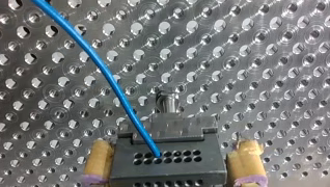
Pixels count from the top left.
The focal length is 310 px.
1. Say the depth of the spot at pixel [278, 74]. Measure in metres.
0.245 m
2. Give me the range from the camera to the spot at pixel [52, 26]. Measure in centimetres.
22.5 cm
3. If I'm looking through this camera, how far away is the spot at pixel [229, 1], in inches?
8.6 in
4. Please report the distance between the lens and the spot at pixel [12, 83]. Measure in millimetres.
247 mm
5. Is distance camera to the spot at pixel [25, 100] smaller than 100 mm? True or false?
False
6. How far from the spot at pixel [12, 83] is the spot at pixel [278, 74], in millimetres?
208 mm
